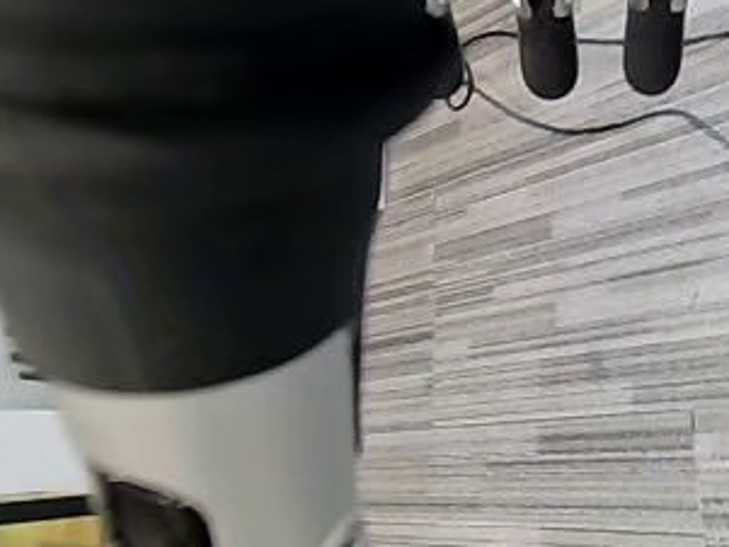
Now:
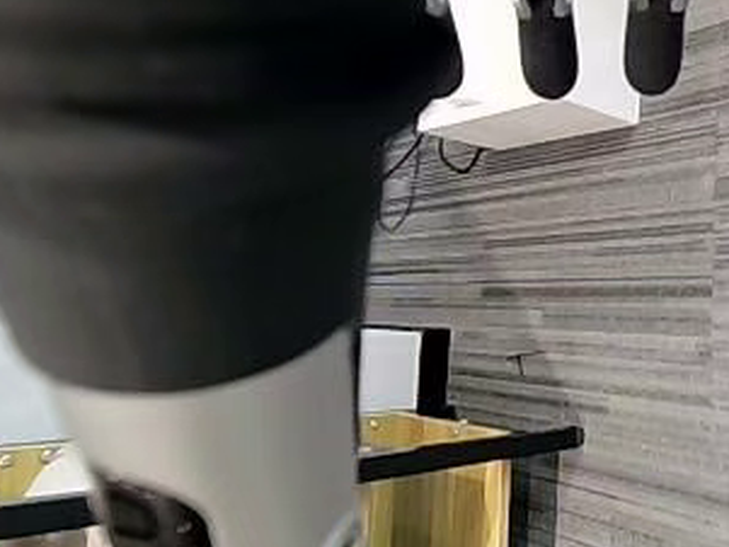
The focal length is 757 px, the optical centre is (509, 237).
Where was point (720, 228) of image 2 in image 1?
[438, 284]
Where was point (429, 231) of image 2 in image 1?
hidden
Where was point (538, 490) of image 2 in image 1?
hidden
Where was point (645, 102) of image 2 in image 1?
[389, 191]
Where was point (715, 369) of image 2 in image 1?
[436, 396]
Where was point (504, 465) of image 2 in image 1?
hidden
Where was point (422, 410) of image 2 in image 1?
hidden
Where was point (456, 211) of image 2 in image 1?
hidden
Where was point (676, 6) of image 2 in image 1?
on the gripper
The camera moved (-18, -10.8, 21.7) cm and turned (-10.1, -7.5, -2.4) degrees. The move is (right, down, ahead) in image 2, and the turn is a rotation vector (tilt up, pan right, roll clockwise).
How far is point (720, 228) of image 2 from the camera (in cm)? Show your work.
Same point in image 1: (438, 284)
Lens distortion: small
With the camera's turn undone = (438, 284) rotated by (10.1, 7.5, 2.4) degrees = (538, 149)
Parallax in x = 538 - 720 = -182 px
Pixels from centre = 538 - 509 = 29 px
Depth = (focal length * move right - pixels from centre * move ahead) / parallax = (757 * (-18) - 29 * 21.7) / (-182) = (-13626 - 629.3) / (-182) = -14255.3 / (-182) = 78.3 cm
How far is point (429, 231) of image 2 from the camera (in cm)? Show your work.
Same point in image 1: hidden, so can't triangulate
Depth by eye ≈ 118.6 cm
